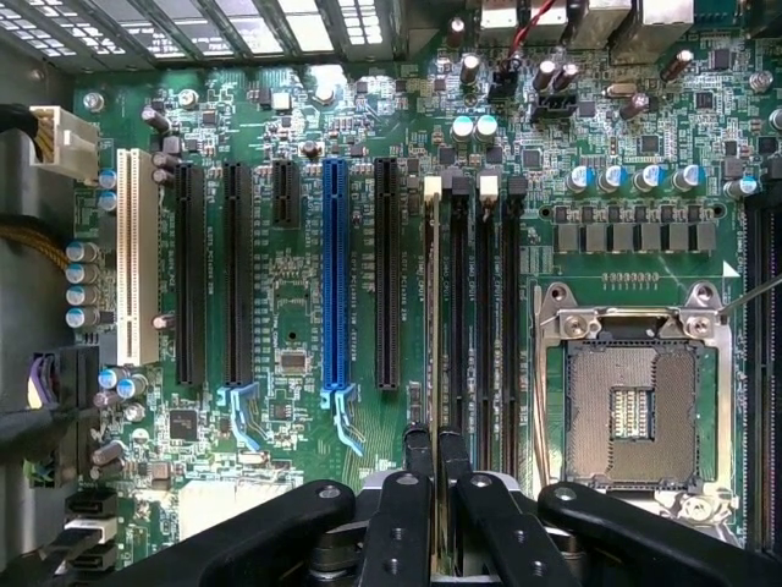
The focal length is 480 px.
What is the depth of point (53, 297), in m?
0.197
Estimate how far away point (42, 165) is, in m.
0.180
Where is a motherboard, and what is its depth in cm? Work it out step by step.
Location: (351, 251)
Opposite edges: (96, 307), (745, 284)
Apparent span = sqrt((745 - 96)^2 + (307 - 284)^2) = 649 px
Actual span: about 26.3 cm
Depth = focal length * actual span / apparent span = 480 * 26.3 / 649 = 19.5 cm
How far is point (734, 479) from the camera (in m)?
0.185
